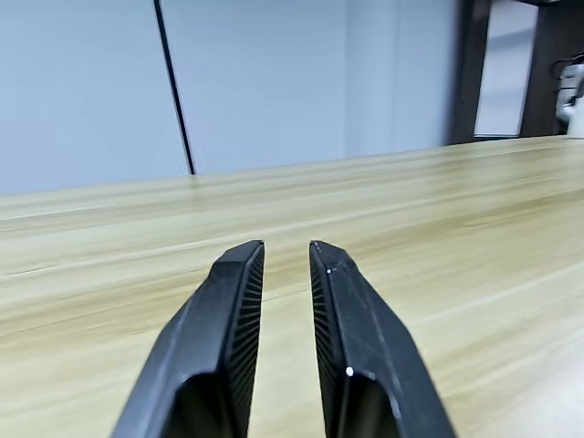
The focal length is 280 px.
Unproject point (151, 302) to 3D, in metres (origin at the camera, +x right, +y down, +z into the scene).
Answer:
(-0.107, 0.052, 0.209)

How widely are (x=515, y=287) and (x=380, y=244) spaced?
0.111 meters

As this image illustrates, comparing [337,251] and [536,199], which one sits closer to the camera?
[337,251]

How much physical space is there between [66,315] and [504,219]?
1.406 ft

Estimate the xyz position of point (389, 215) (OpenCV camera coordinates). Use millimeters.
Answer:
(123, -24, 356)

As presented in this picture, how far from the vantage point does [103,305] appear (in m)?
0.208

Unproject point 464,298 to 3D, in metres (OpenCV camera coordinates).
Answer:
(0.117, 0.044, 0.189)

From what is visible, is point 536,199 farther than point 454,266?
Yes

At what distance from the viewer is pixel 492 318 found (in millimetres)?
169

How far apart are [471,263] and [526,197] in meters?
0.247

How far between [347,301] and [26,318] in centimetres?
25.0

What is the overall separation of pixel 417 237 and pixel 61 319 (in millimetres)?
311

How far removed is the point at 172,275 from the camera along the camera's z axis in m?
0.245

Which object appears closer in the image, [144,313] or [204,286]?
[204,286]

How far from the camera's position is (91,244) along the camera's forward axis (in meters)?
0.322

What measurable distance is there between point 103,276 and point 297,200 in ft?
0.955

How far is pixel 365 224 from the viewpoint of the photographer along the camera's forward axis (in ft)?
1.092

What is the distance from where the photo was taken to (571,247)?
0.807ft

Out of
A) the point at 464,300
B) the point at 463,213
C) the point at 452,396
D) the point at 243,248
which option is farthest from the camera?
the point at 463,213

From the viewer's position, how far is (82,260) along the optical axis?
11.12 inches

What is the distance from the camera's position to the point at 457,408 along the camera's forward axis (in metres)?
0.118

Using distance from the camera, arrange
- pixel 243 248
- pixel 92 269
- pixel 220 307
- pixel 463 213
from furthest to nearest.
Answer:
1. pixel 463 213
2. pixel 92 269
3. pixel 243 248
4. pixel 220 307

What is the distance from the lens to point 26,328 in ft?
0.616
